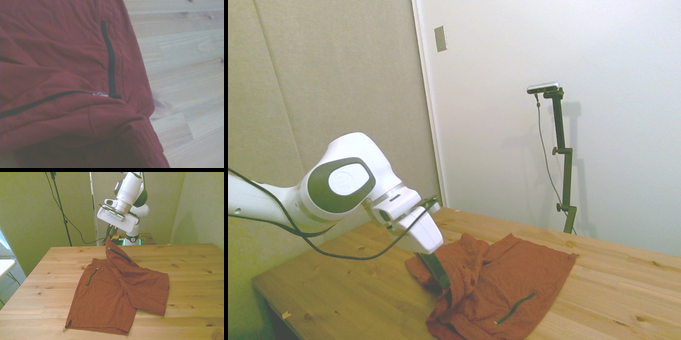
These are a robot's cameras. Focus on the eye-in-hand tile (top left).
> What is the distance between the camera and point (46, 5)?
12.1 in
> What distance is there between point (30, 38) and point (26, 61)?
1.4 in
> Depth estimate for point (26, 61), please.
10.3 in
> Tell me the distance between point (46, 5) and point (25, 58).
3.6 in
> Point (32, 45) is how far from the camera?
10.8 in
